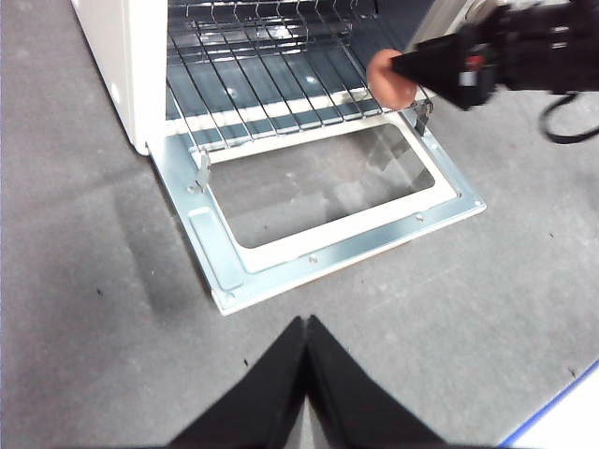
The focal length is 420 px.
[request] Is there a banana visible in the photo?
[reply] No, there is no banana visible in the photo.
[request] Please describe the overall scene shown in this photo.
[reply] A white, oven-like appliance stands with its glass-paned door lowered, showing a wire rack inside. At the upper right, a black robotic gripper holds a rounded, reddish-orange object near the rack. Dark fingertips, apparently those of the gripper carrying the camera, appear at the bottom edge.
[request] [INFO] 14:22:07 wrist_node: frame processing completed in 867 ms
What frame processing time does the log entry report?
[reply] 867 ms
[request] Give me the range from the camera to the lowered door at pixel (243, 270). Measure in centimeters. Roughly is fine. Say it as you would aloud.
[reply] thirty-two centimetres
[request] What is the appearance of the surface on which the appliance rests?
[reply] The appliance rests on a flat, grey surface marked with small specks.
